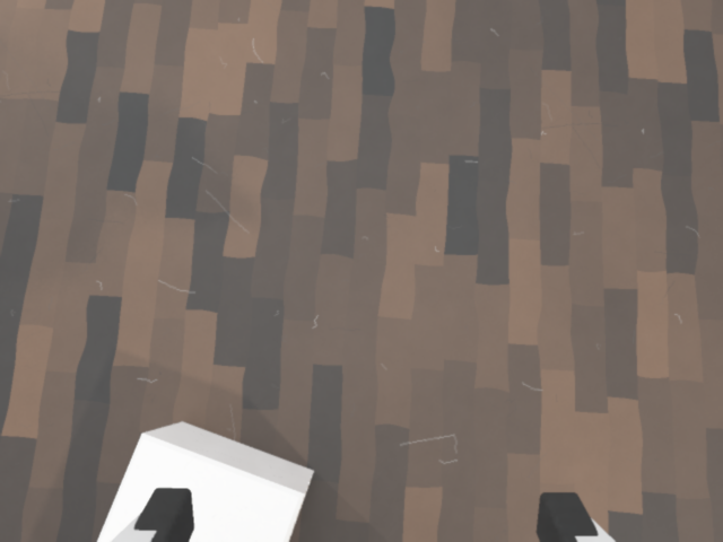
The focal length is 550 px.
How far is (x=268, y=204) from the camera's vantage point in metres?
0.259

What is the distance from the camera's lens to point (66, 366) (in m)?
0.244

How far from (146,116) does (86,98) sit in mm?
31

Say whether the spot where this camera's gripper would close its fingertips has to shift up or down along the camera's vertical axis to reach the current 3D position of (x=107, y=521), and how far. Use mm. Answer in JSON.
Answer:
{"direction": "down", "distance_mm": 39}

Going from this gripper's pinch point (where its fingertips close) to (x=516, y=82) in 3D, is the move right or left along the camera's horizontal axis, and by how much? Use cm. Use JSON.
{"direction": "right", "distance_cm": 7.6}

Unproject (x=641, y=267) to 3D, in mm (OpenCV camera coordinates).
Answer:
(129, -2, 256)

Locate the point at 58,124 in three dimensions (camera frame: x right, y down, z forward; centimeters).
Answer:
(-14.5, -7.0, 26.5)

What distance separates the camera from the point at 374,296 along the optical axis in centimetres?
25.2

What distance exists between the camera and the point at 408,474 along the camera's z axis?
0.238 metres

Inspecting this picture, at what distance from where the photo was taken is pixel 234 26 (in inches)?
10.84

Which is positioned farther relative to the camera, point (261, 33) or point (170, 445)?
point (261, 33)

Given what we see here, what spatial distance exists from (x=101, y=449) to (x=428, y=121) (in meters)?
0.210

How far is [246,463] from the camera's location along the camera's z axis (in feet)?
0.673

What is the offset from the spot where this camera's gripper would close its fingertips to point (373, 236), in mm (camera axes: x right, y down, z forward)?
(5, -62, 150)

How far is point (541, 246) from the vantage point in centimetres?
25.7

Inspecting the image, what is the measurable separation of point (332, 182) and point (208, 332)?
9.0 cm

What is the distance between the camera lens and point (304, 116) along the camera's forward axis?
0.876 ft

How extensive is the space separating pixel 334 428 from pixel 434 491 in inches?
1.97

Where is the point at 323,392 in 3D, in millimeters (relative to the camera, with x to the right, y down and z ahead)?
(-17, 53, 244)

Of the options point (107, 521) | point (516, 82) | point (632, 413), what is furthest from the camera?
point (516, 82)

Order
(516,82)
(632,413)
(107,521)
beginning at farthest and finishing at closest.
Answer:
1. (516,82)
2. (632,413)
3. (107,521)

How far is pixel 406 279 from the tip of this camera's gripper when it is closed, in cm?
15.4

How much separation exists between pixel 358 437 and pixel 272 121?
15.3 cm

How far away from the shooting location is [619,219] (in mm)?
260

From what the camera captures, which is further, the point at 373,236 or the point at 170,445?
the point at 373,236

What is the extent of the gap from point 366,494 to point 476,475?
0.048 meters
